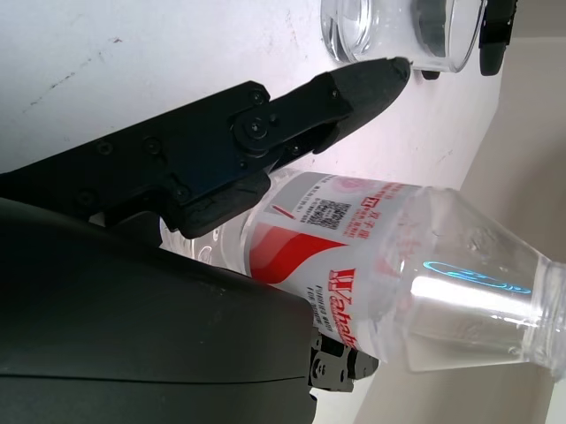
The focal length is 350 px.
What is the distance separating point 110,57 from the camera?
12.7 centimetres

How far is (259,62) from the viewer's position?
7.31 inches

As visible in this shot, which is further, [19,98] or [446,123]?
[446,123]

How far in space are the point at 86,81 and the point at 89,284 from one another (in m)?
0.102

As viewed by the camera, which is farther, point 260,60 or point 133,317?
point 260,60

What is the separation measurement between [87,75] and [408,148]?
35.9 centimetres

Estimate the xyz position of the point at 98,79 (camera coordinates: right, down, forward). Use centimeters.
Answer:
(-7.0, -4.9, 12.6)

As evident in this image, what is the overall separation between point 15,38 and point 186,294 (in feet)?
0.335

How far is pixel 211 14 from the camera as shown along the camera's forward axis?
15.5 cm

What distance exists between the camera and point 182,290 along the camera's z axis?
0.204 feet

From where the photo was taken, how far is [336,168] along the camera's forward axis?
28.3 cm

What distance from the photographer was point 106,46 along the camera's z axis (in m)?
0.125

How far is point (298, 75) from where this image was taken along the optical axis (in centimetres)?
21.4

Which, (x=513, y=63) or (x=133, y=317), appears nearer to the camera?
(x=133, y=317)

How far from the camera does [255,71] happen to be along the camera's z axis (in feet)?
0.607

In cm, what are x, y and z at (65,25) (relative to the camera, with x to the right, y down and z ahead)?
(-7.4, -6.2, 11.3)

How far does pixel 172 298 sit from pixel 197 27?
134 millimetres

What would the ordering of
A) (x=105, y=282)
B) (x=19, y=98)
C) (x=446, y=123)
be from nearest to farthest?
(x=105, y=282) < (x=19, y=98) < (x=446, y=123)

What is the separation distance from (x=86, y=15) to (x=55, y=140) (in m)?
0.044

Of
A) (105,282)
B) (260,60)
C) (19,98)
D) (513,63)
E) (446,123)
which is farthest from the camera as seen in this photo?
(513,63)

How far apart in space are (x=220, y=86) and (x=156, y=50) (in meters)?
0.037

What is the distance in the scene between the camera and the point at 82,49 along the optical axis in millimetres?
119

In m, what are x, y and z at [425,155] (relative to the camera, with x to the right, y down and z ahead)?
(0.186, -0.078, 0.475)
